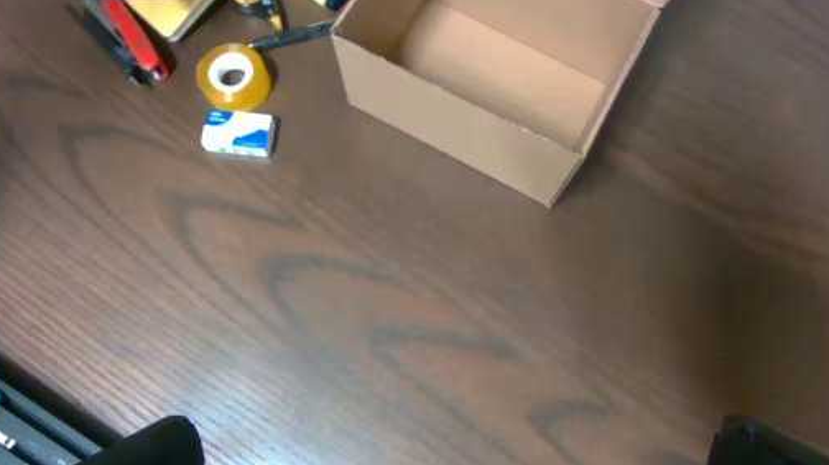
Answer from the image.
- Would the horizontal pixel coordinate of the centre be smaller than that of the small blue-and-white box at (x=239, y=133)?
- no
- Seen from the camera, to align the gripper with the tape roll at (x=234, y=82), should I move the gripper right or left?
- left
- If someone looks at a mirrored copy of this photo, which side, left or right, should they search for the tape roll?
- right
